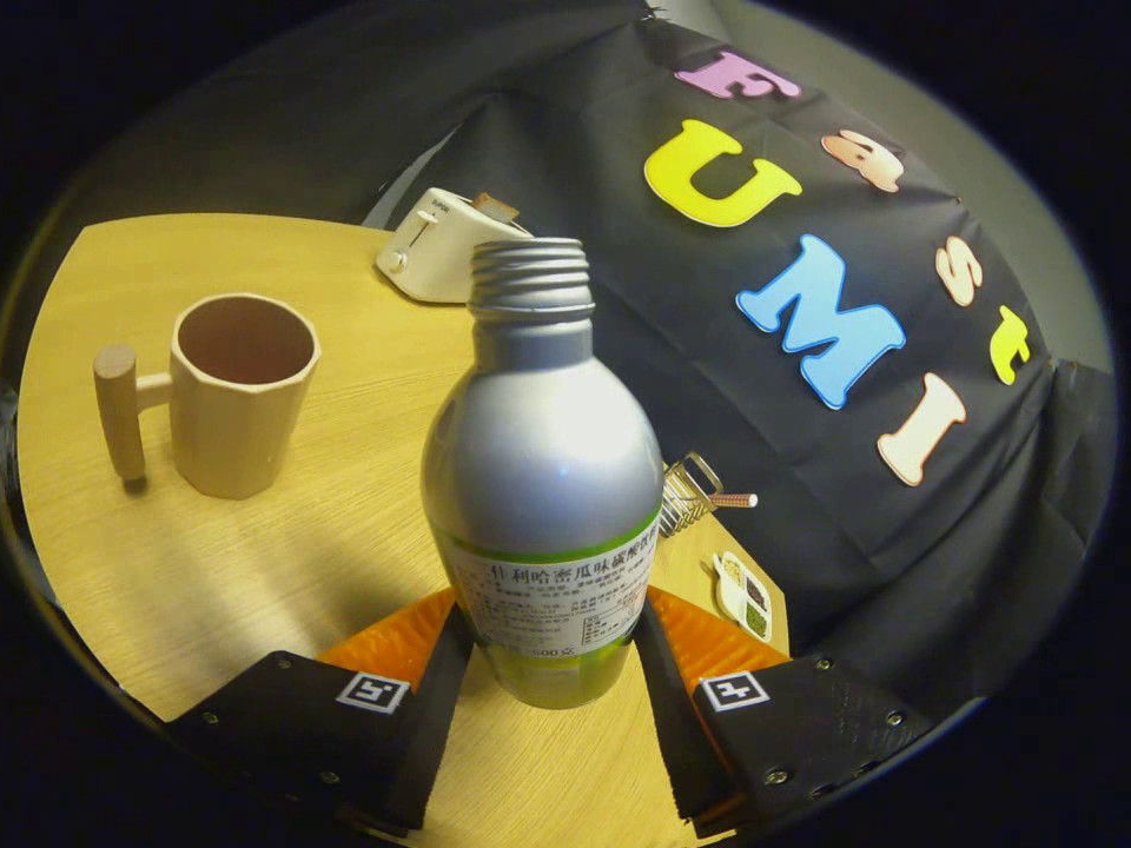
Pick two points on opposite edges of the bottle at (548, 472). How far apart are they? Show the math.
Real size ~ 5.5 cm
Edges: (422, 472), (661, 472)
Size in the image = 661 - 422 = 239 px
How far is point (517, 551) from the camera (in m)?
0.08
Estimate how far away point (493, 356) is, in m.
0.08
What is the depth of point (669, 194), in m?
0.64
